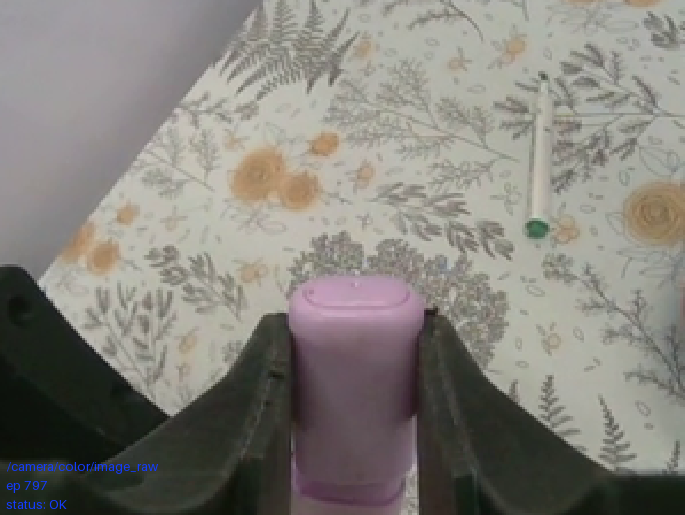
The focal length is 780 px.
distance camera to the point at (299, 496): 6.3in
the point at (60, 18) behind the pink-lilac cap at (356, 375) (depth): 17.2in
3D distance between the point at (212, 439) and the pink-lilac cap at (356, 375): 2.0in
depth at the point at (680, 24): 18.3in
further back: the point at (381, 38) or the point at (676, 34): The point at (381, 38)
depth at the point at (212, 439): 3.4in
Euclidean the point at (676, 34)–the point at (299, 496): 16.4in
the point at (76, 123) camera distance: 24.5in
